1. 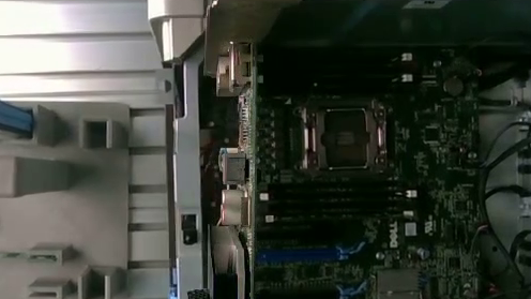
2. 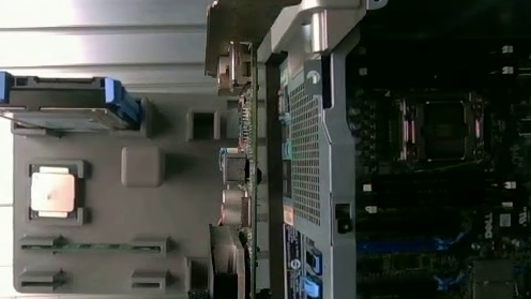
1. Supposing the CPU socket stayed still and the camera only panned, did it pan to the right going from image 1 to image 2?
no
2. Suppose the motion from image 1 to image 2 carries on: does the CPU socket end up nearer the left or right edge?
right
